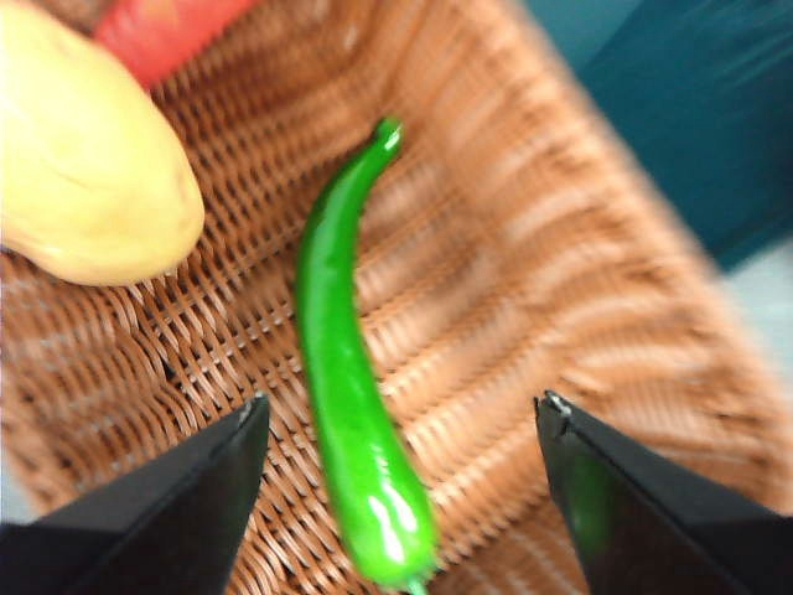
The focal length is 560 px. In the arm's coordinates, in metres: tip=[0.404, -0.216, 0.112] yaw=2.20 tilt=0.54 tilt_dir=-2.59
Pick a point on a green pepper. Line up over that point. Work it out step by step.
Green pepper: at (347, 372)
Where the gripper would land: (397, 408)
Offset right in the picture ≈ -0.018 m
Offset up in the picture ≈ 0.013 m
Picture right, in the arm's axes = (cos(yaw), sin(yaw)) = (cos(2.20), sin(2.20)) = (-0.589, 0.808)
Picture up, in the arm's axes = (-sin(yaw), cos(yaw)) = (-0.808, -0.589)
Move = offset right × picture right + offset up × picture up = -0.018 × (-0.589, 0.808) + 0.013 × (-0.808, -0.589) = (0.000, -0.022) m
Goal = tip + move = (0.404, -0.216) + (0.000, -0.022) = (0.404, -0.238) m
Distance to move = √(0.000² + (-0.022)²) = 0.022 m
Lined up before moving (within 0.02 m)? 0.022 ≥ 0.02, so no
